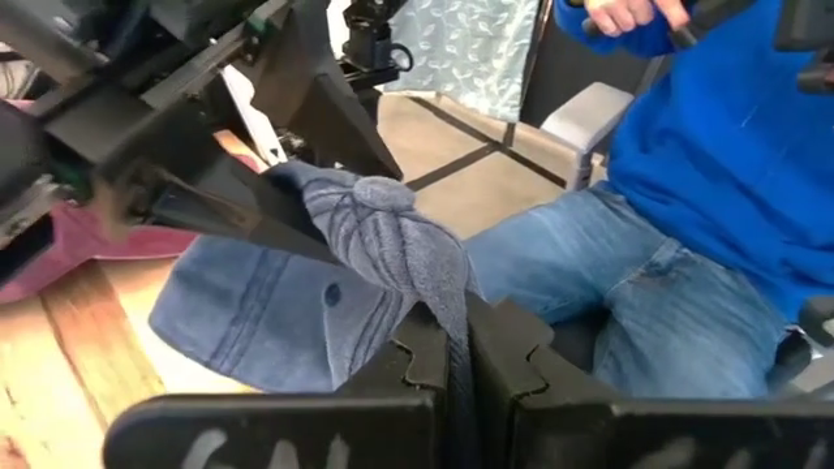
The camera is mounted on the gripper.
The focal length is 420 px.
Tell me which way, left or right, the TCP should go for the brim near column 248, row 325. left
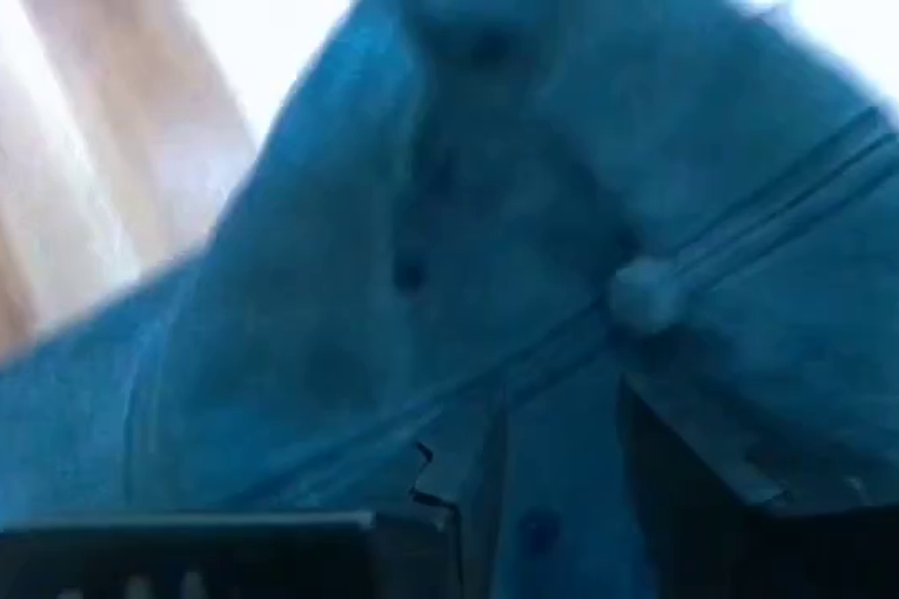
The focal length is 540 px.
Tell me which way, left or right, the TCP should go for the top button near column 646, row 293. right
